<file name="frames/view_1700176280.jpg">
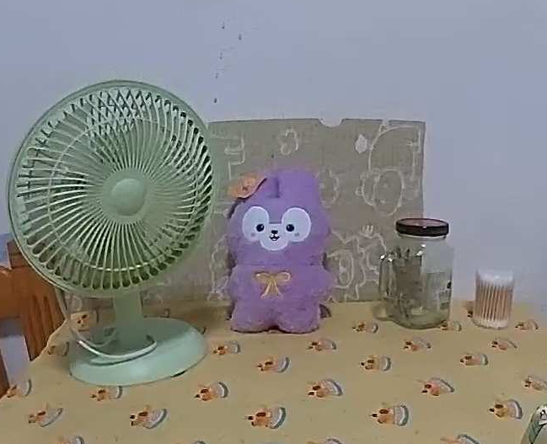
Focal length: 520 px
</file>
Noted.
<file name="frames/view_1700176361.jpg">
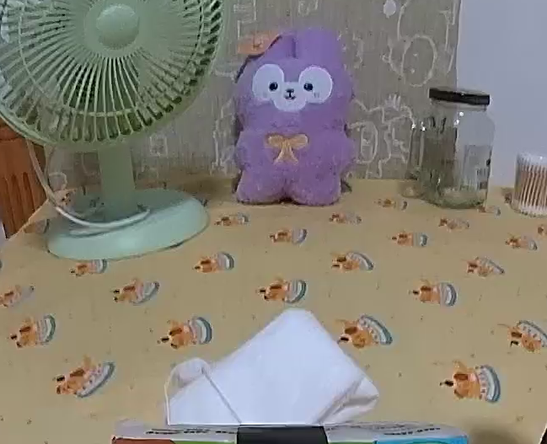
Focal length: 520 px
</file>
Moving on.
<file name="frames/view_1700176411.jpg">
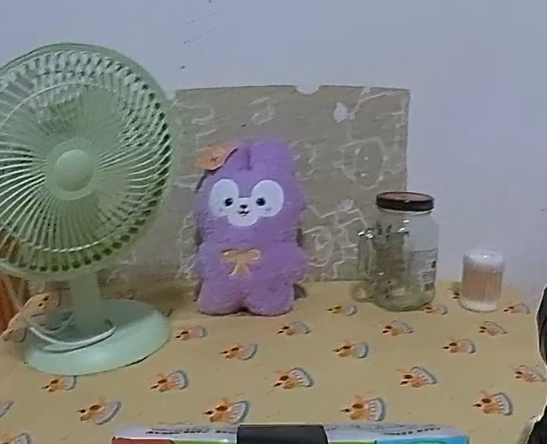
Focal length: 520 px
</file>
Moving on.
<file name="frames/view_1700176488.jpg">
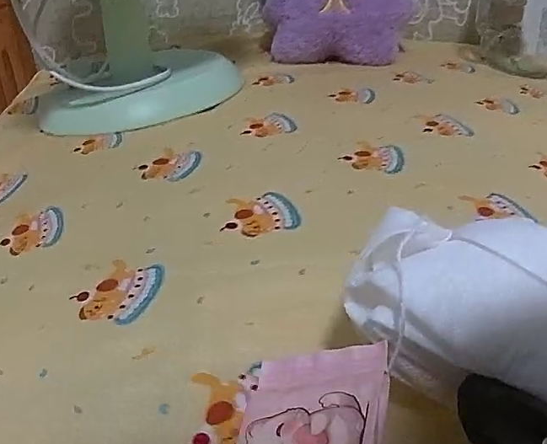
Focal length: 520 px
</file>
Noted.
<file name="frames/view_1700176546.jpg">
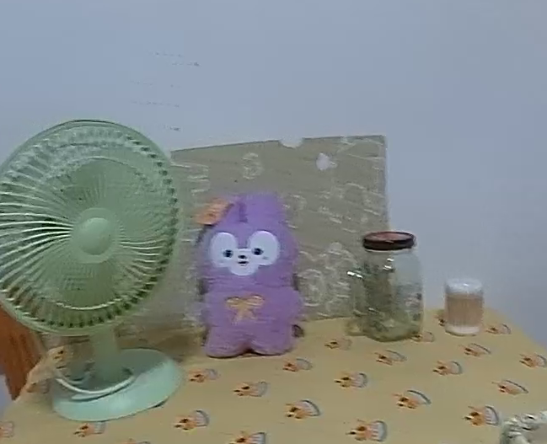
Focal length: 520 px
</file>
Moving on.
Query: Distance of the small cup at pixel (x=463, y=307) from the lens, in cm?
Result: 68.3 centimeters
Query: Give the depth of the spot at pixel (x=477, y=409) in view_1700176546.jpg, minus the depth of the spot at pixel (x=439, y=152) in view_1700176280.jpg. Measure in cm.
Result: -28.3 centimeters
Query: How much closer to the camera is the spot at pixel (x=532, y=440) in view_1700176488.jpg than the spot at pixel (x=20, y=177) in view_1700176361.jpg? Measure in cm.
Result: 56.6 centimeters
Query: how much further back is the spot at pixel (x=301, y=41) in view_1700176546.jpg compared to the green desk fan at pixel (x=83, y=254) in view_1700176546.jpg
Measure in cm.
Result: 27.6 centimeters
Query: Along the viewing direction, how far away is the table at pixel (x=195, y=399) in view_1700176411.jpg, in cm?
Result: 43.9 centimeters
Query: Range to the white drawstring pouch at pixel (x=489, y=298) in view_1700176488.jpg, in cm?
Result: 11.8 centimeters
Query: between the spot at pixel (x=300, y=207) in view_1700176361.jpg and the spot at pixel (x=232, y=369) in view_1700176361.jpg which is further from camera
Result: the spot at pixel (x=300, y=207) in view_1700176361.jpg
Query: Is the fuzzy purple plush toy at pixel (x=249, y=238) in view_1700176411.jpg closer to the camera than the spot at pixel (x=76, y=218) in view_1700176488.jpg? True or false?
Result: false
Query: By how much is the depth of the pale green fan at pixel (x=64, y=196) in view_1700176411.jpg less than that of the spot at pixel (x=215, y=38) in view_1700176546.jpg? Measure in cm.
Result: 31.5 centimeters
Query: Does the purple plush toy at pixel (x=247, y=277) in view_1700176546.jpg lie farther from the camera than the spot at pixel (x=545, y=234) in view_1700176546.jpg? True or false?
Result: false
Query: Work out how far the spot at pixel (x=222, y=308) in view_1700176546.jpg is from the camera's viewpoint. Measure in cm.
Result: 67.2 centimeters
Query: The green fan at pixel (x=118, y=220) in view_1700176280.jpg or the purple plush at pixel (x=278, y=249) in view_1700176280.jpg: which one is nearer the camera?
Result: the green fan
